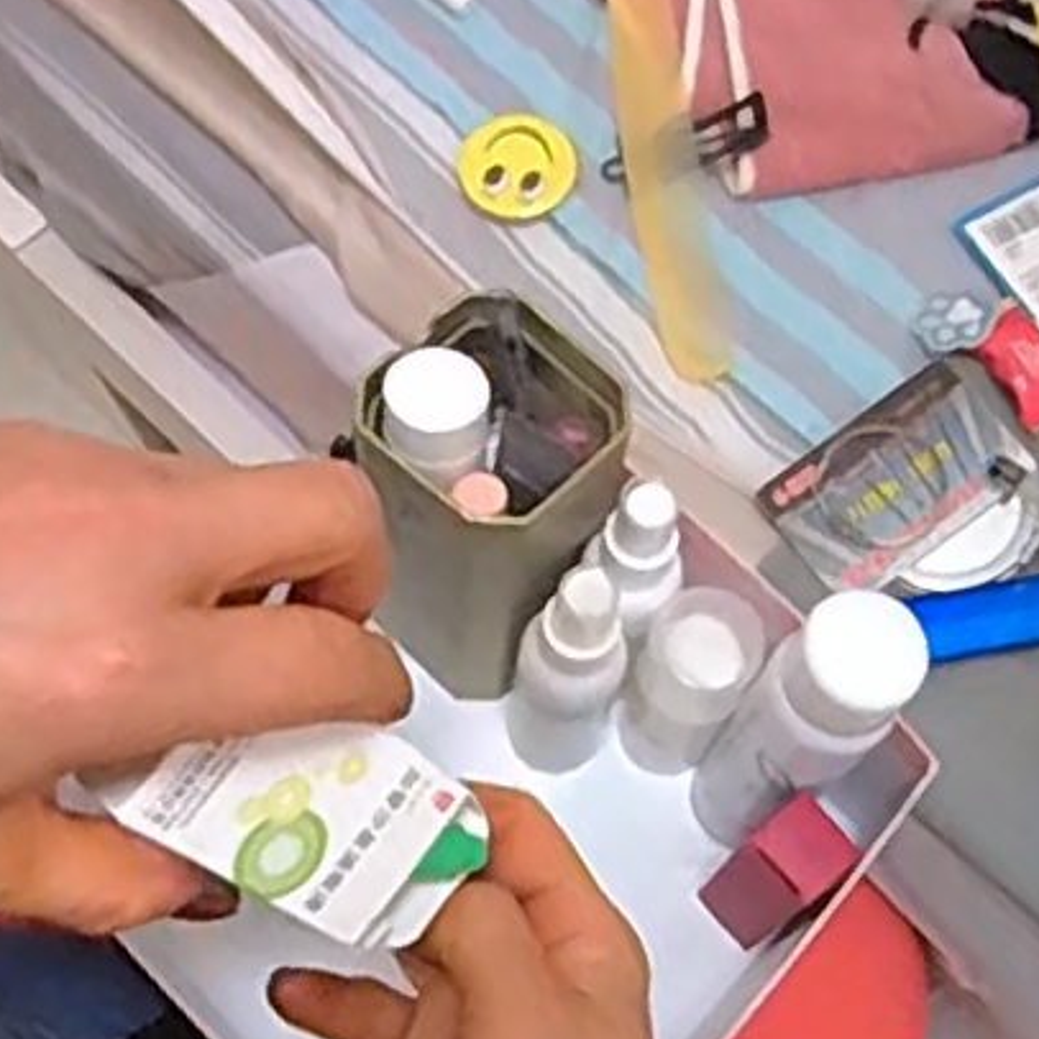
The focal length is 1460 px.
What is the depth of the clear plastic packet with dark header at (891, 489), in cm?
50.6
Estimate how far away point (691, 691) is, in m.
0.459
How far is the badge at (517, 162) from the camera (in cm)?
53.8
